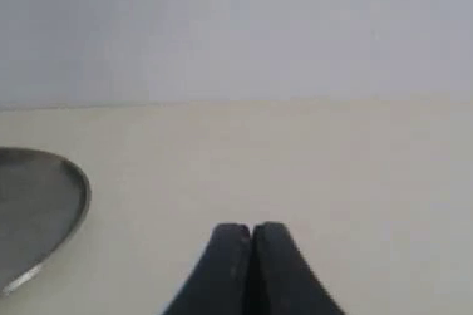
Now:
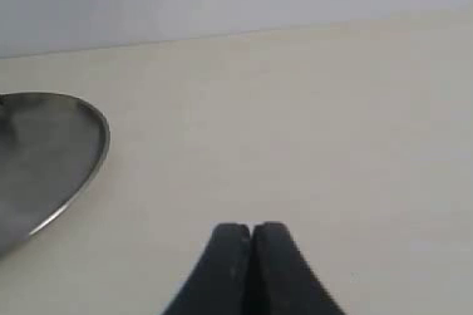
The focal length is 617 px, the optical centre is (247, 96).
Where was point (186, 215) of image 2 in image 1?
[162, 280]
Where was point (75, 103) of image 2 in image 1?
[59, 161]
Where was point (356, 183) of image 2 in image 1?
[334, 257]
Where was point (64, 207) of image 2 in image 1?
[41, 265]
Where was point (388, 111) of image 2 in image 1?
[367, 186]
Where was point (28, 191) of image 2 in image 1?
[4, 247]
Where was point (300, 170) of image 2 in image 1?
hidden
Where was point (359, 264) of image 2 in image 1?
out of view
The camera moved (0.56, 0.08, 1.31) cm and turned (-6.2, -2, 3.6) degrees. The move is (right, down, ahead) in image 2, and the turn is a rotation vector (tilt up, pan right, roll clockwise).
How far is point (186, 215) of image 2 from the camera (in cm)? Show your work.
In image 1: (162, 280)
Lens distortion: small
Without the rotation = (162, 280) rotated by (6.2, 2, -3.6) degrees = (195, 213)
Shift in x = 195 - 186 = 9 px, too small to triangulate
Estimated depth ≈ 44.0 cm
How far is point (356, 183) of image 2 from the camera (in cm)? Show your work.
In image 1: (334, 257)
Lens distortion: small
Without the rotation = (334, 257) rotated by (6.2, 2, -3.6) degrees = (362, 182)
Shift in x = 362 - 356 = 6 px, too small to triangulate
Estimated depth ≈ 44.2 cm
